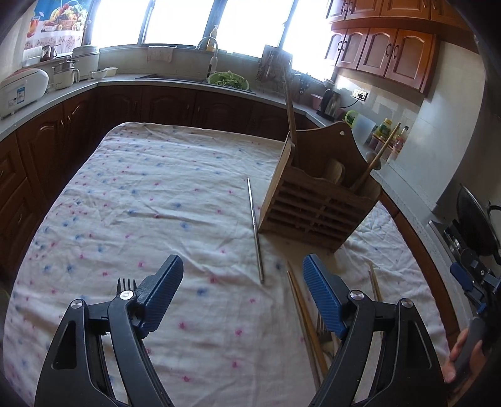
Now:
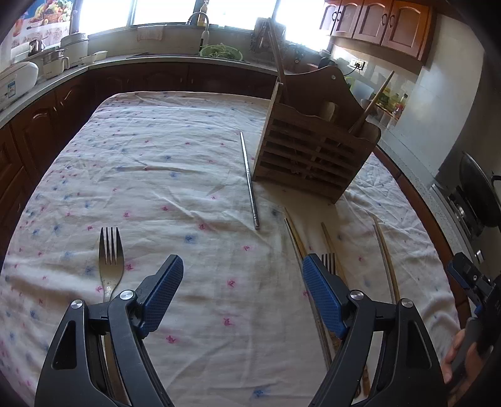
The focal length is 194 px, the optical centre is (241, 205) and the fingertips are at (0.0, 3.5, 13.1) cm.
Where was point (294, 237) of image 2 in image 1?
[295, 289]
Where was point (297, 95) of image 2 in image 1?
[305, 150]
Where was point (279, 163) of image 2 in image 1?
[284, 219]
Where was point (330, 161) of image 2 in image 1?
[332, 218]
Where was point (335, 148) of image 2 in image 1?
[338, 207]
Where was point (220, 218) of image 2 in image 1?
[229, 272]
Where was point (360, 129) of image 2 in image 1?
[363, 183]
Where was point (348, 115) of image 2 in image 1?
[353, 171]
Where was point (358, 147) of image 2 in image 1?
[359, 205]
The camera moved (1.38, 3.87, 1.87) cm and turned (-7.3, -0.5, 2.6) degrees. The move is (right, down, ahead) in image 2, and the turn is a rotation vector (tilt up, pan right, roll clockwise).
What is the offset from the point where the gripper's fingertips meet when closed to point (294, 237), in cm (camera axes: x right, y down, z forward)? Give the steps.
Same point in image 1: (295, 289)
Lens distortion: too large to triangulate
Depth by eye ~ 22.0 cm
Right of the camera ~ 6.3 cm
Down from the camera ~ 3.7 cm
Offset = (right, down, depth) - fingertips = (6.3, 3.7, 22.0) - (0.0, 3.5, 13.1) = (6.3, 0.2, 8.9) cm
Would closing now pinch that exact spot? no
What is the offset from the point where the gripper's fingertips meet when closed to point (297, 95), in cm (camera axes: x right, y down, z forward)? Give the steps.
Same point in image 1: (305, 150)
Lens distortion: too large to triangulate
Depth by eye ~ 22.9 cm
Right of the camera ~ 7.8 cm
Down from the camera ~ -15.2 cm
Offset = (right, down, depth) - fingertips = (7.8, -15.2, 22.9) - (0.0, 3.5, 13.1) = (7.8, -18.7, 9.8) cm
Would closing now pinch that exact spot? no
